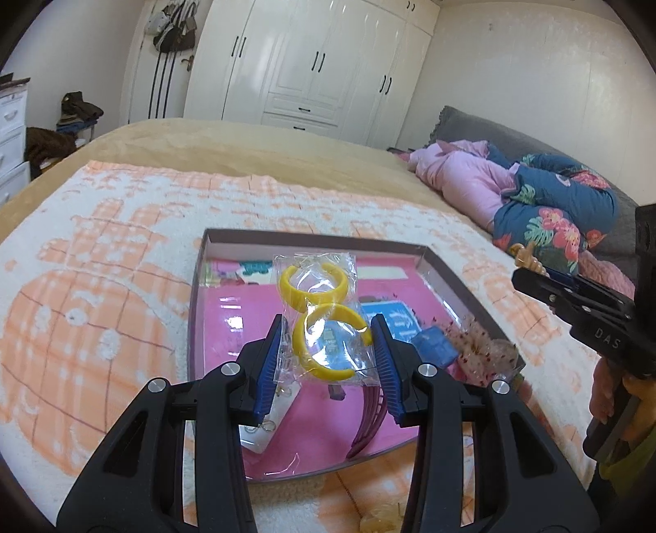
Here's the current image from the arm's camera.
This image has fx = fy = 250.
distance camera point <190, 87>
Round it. 168 centimetres
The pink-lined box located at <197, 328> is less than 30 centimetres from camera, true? yes
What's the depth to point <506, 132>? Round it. 132 centimetres
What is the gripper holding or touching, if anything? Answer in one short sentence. It seems to be holding a clear plastic packet with yellow rings inside.
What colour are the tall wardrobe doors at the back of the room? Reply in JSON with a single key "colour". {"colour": "white"}
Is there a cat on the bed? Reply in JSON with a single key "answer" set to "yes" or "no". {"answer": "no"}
